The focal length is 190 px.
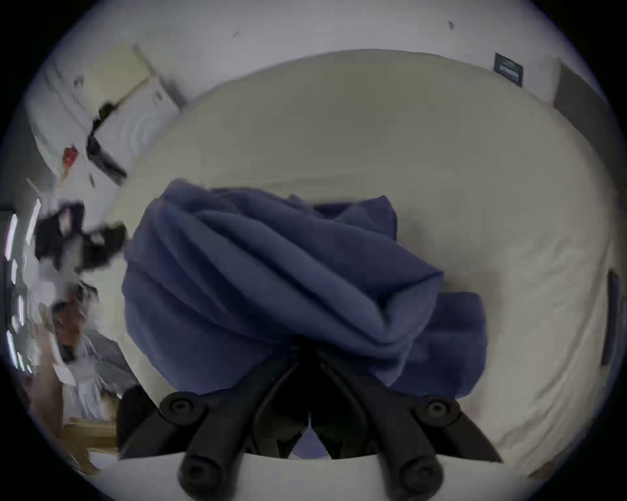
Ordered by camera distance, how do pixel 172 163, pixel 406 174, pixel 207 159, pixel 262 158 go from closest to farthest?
pixel 406 174 < pixel 262 158 < pixel 207 159 < pixel 172 163

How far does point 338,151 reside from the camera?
139mm

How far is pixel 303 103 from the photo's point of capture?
189 mm

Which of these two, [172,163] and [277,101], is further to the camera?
[172,163]

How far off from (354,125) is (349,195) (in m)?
0.088

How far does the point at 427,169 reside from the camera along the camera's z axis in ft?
0.381

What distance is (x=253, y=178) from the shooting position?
0.496 feet

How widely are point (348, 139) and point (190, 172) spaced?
197 mm

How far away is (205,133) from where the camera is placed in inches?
9.10

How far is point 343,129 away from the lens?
15.0cm

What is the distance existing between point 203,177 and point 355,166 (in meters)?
0.166

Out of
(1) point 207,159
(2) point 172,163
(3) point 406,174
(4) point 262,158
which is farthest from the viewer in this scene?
(2) point 172,163

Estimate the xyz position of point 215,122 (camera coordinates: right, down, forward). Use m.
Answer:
(-0.169, -0.220, 0.239)

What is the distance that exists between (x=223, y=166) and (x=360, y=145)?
0.461 feet

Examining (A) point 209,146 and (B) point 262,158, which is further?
(A) point 209,146

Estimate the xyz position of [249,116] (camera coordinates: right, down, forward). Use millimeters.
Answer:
(-91, -190, 208)

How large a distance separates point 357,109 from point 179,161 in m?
0.267

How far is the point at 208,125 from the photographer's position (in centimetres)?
24.5

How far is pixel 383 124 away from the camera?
5.66 inches

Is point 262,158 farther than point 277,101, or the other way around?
point 277,101

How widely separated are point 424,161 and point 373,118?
0.246 feet

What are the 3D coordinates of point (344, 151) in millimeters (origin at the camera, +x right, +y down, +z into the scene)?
(26, -82, 138)

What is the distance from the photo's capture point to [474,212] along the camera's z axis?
0.100 meters
